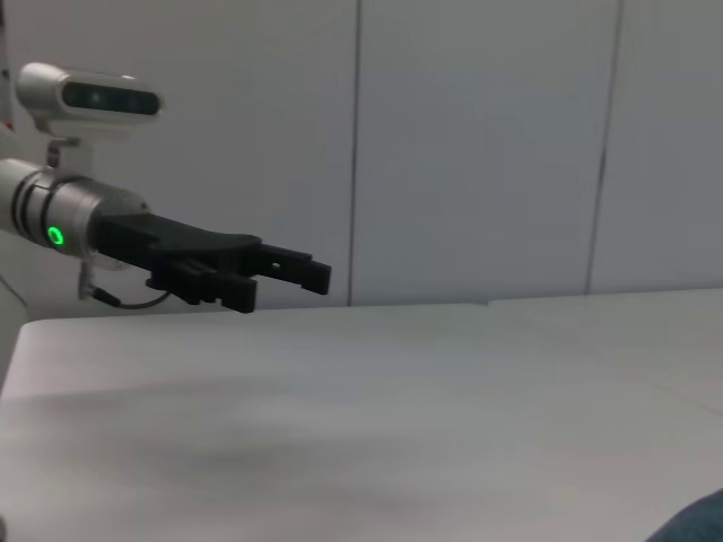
Quick one: the spot at pixel (314, 43) or the spot at pixel (44, 452), which is farther out from the camera? -> I'd go with the spot at pixel (314, 43).
depth from camera for the spot at pixel (681, 299) -> Estimated at 108.2 cm.
How far does the spot at pixel (254, 68) lie from the point of view of this shot? -> Maybe 80.9 cm.
how far apart the spot at pixel (638, 525) and the spot at pixel (254, 68) -> Roughly 62.8 cm in a straight line.
